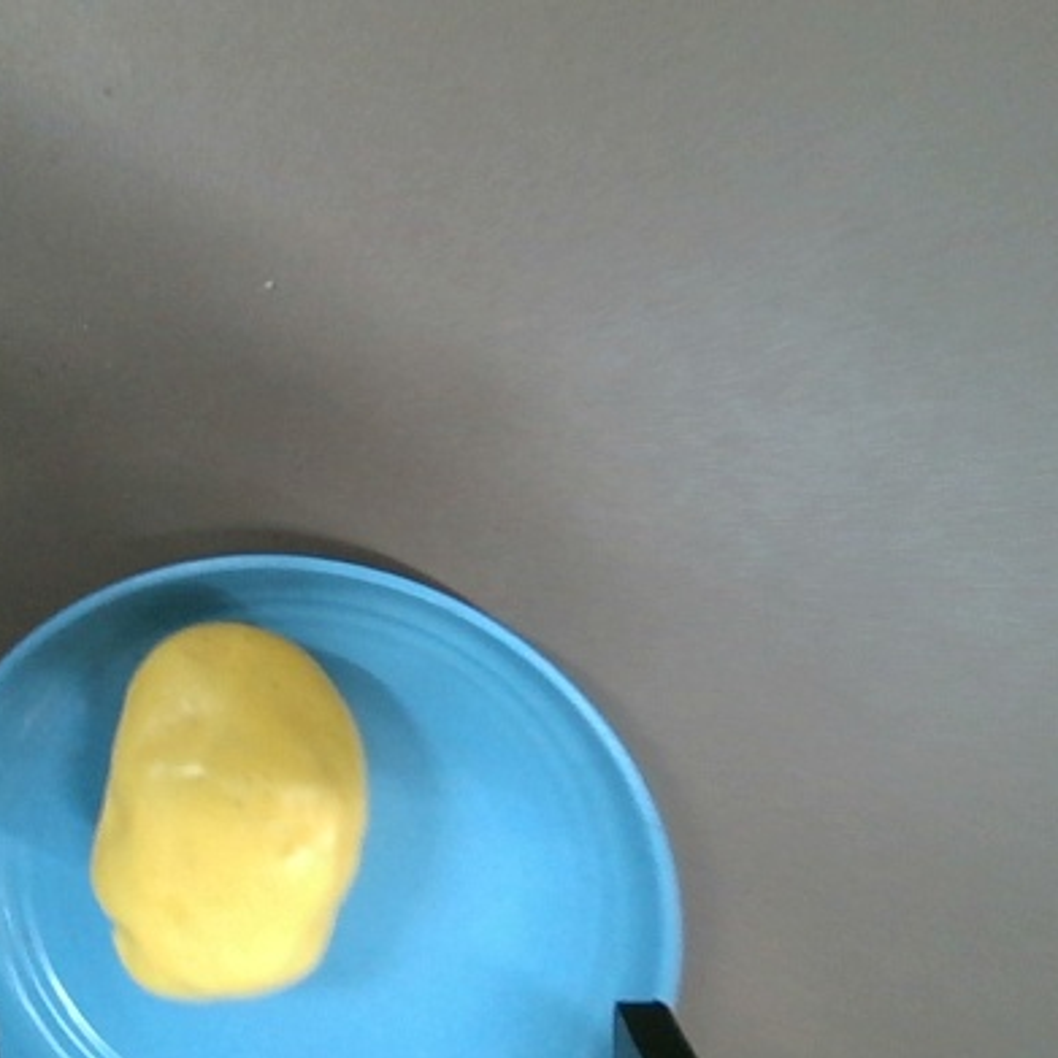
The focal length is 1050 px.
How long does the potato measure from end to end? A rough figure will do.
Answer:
87 millimetres
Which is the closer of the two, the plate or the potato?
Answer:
the potato
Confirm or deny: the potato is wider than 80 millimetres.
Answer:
no
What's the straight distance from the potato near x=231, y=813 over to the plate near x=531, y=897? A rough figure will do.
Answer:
90 millimetres
